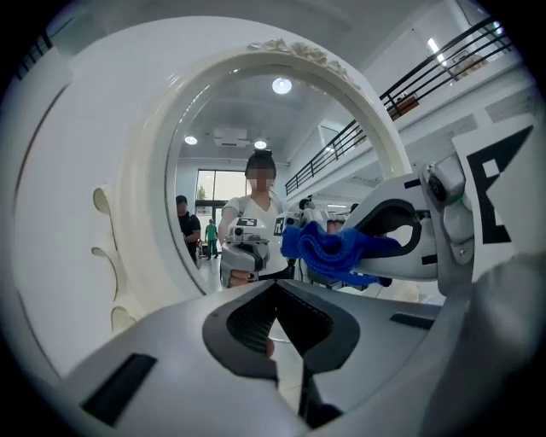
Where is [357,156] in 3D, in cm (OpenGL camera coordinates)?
(190.3, 139.3, -251.4)

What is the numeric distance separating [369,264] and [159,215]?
0.209 m

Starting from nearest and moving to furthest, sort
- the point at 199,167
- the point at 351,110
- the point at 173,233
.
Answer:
the point at 173,233 < the point at 351,110 < the point at 199,167

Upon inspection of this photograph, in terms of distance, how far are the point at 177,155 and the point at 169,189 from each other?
0.052 m

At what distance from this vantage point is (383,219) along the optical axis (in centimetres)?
11.0

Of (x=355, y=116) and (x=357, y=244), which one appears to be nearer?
(x=357, y=244)

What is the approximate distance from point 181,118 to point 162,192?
10.6 cm

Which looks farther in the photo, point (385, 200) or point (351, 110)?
point (351, 110)

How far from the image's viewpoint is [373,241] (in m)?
0.116

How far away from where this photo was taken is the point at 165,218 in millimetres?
111

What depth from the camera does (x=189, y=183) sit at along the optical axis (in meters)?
5.811

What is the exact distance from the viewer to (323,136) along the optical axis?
4.129 metres

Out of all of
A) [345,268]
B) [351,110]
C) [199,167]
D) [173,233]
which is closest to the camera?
[345,268]

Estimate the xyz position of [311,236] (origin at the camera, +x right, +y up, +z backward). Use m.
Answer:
(0.035, -0.019, -0.117)

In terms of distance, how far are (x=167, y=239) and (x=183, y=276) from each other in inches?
1.60

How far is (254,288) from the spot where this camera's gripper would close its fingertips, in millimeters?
32

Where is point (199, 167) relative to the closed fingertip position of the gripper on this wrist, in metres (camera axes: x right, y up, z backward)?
(-3.989, 2.676, -5.933)

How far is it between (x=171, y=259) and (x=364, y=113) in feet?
1.614

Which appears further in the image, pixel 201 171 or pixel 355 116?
pixel 201 171

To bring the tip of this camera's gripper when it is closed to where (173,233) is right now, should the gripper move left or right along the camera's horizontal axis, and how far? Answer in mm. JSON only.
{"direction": "left", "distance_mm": 117}

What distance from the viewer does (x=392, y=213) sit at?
102mm

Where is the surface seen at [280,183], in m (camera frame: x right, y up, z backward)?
(0.322, 1.788, -6.813)

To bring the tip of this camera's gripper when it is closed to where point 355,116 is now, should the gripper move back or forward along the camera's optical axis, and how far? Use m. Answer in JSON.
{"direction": "forward", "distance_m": 0.162}

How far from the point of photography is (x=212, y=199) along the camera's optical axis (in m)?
6.351

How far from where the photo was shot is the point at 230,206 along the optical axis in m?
0.667

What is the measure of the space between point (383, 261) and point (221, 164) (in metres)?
7.565

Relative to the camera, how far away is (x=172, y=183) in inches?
5.23
